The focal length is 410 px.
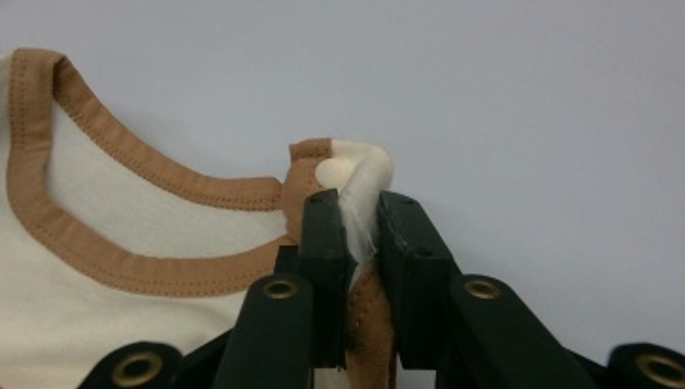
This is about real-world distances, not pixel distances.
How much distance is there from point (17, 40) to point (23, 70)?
0.356 feet

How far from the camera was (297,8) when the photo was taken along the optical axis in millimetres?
222

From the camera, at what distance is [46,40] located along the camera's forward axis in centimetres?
20.9

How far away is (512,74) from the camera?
19.0cm

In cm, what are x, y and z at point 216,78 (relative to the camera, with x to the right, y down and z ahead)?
(-5.9, -5.4, 19.0)

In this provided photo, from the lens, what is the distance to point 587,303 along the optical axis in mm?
129

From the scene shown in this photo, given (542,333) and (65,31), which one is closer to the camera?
(542,333)

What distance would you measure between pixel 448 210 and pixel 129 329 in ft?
0.352

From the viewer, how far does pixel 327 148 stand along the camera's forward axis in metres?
0.113

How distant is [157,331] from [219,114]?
0.340ft

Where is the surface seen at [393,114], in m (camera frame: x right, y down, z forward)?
(0.021, -0.034, 0.176)

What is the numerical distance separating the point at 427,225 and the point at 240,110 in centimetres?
11.9

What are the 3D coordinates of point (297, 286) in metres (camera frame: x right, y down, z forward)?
(-0.008, 0.016, 0.070)

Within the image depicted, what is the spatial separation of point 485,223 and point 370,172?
0.061m

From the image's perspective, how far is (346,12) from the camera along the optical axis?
0.220 meters

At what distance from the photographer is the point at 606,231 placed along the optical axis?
14.4cm

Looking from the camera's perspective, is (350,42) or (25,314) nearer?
(25,314)

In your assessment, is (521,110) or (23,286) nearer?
(23,286)

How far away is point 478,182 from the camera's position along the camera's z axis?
0.156 metres

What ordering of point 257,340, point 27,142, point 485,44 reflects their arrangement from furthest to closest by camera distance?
point 485,44, point 27,142, point 257,340

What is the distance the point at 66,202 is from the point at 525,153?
16.7cm

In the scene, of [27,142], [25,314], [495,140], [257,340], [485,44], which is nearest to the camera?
[257,340]

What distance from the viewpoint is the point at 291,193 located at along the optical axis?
11.1 centimetres
